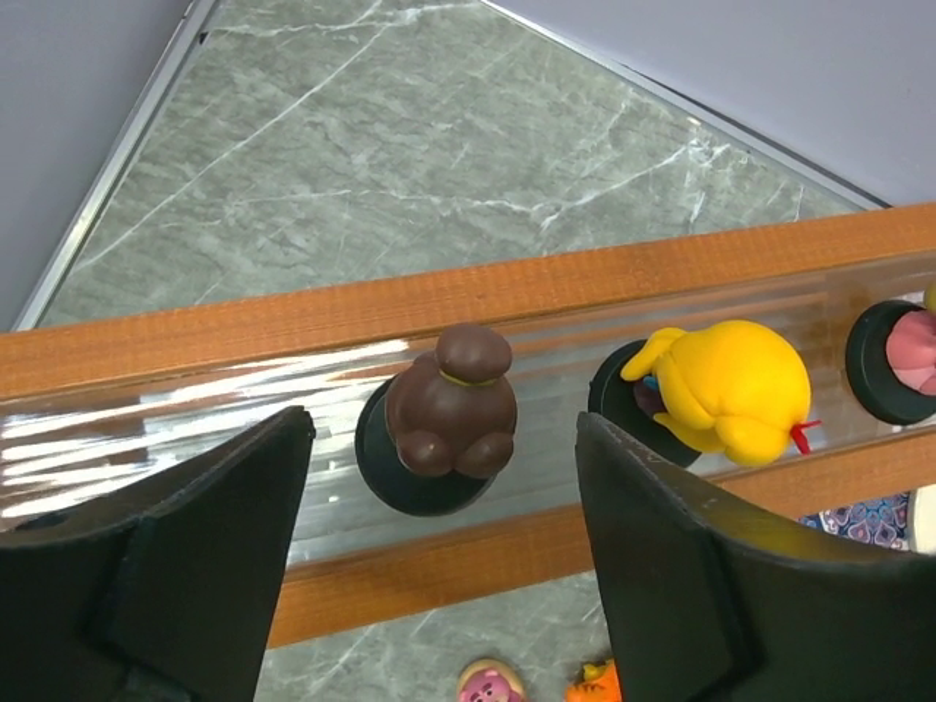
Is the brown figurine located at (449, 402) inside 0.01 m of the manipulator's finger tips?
No
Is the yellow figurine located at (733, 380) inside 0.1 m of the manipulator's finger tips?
Yes
